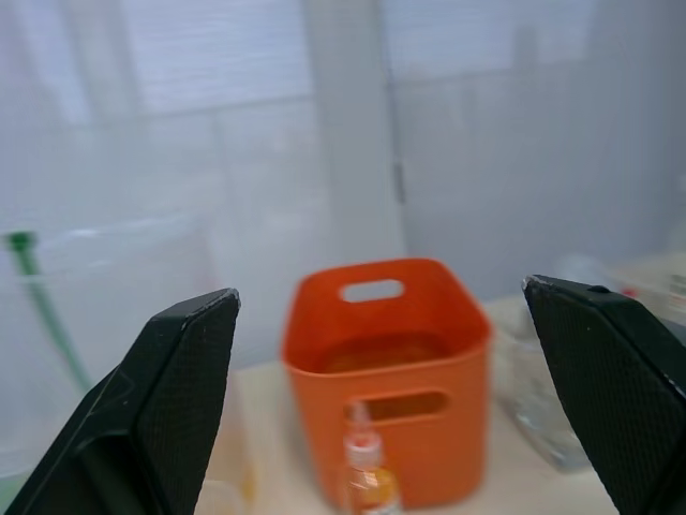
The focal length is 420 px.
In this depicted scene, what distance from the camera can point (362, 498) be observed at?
271 mm

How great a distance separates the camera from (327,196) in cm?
62.8

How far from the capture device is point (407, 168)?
71.3cm

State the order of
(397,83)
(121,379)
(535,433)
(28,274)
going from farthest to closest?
1. (397,83)
2. (535,433)
3. (28,274)
4. (121,379)

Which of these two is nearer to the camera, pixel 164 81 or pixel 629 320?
pixel 629 320

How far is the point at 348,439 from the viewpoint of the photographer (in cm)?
27.7

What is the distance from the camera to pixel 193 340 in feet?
0.240

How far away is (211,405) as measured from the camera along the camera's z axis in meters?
0.080

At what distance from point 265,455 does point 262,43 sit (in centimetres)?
50.3

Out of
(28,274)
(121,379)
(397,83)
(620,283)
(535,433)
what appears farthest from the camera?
(397,83)

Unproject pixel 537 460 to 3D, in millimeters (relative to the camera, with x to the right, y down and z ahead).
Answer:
(175, 182, 372)

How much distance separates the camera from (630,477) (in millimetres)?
66

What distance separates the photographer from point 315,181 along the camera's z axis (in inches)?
24.40

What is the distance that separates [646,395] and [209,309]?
7.5cm

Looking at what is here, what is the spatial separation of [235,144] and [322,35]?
190mm

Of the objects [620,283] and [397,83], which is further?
[397,83]

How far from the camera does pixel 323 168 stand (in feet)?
2.031

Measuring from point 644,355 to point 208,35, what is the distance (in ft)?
1.981

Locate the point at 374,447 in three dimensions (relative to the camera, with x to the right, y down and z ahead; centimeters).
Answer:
(2.2, 12.3, 27.2)

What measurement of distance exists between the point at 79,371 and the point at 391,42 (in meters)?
0.596

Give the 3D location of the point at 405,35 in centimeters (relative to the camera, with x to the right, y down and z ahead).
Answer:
(9.8, -33.7, 63.9)

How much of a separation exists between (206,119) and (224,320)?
53.5cm

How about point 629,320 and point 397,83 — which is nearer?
point 629,320
